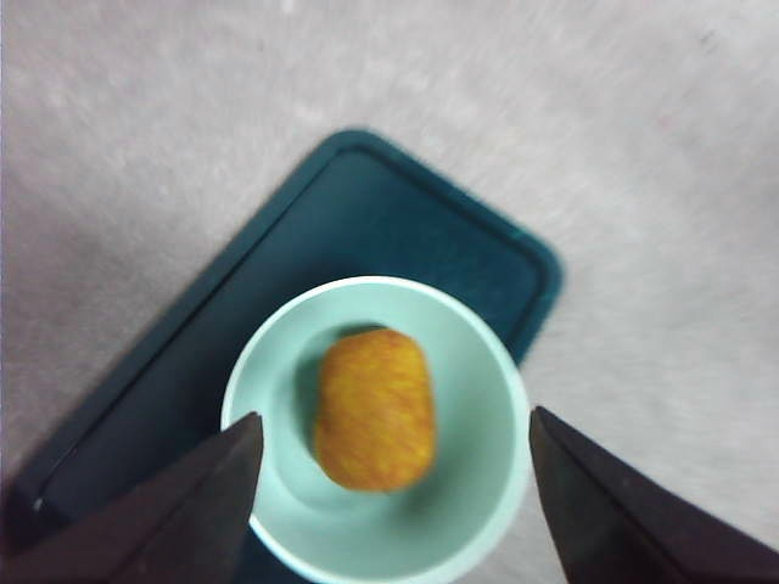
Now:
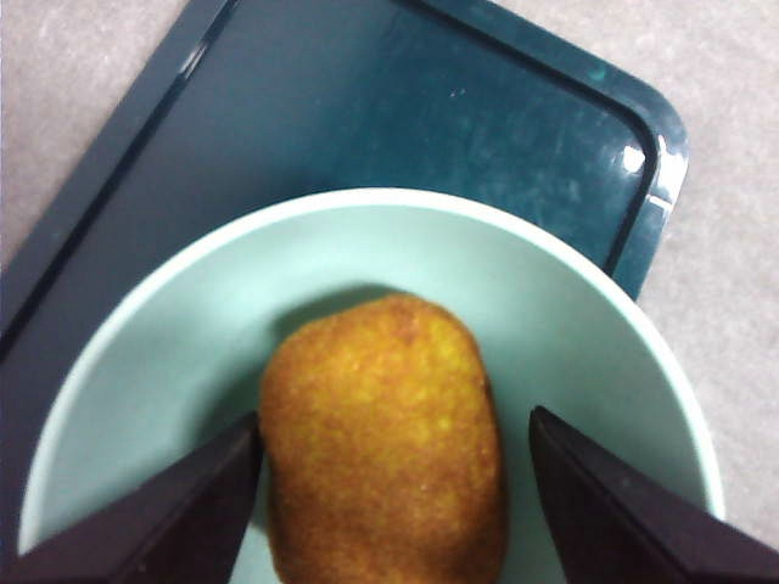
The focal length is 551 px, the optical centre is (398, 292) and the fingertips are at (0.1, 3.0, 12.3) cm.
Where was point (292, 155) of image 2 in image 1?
[344, 254]
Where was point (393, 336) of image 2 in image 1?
[387, 343]
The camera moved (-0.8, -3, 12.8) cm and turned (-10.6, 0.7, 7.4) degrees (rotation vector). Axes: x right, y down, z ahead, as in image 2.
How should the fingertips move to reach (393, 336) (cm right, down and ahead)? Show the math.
In image 1: (387, 343)
Lens distortion: small
With the camera's turn undone = (387, 343) rotated by (10.6, -0.7, -7.4) degrees = (380, 242)
Parallax in y = 242 − 336 = -94 px
Pixels from centre = 242 − 292 = -50 px
Depth = (focal length × move down − pixels from centre × move ahead) ÷ parallax = (551 × (-3) − (-50) × 12.8) ÷ (-94) = (-1653 − (-640)) ÷ (-94) = -1013 ÷ (-94) = 10.8 cm
Right of the camera = (x − centre x) × depth ÷ focal length = (393 − 398) × 10.8 ÷ 551 = -0.1 cm
Down from the camera = (y − centre y) × depth ÷ focal length = (336 − 292) × 10.8 ÷ 551 = 0.9 cm
From the fingertips = (right, down, depth) − fingertips = (-0.1, 0.9, 10.8) − (0.1, 3.0, 12.3) = (-0.2, -2.1, -1.5) cm
Between the fingers? no
